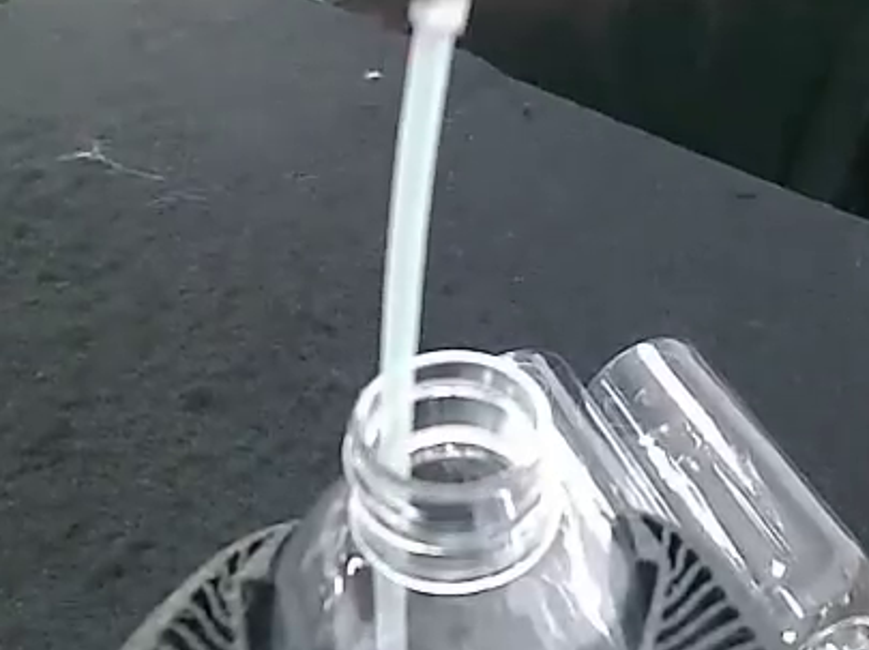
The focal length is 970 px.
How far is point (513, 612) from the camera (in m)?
0.107
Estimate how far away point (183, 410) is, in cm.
29.4
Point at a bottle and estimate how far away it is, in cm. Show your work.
Location: (503, 563)
Opposite edges: (282, 626), (623, 626)
Size in the image = 623 - 282 = 341 px
Real size ~ 3.9 cm
Distance from the camera = focal length * real size / size in the image = 970 * 3.9 / 341 = 11.1 cm
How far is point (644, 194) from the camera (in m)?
0.402
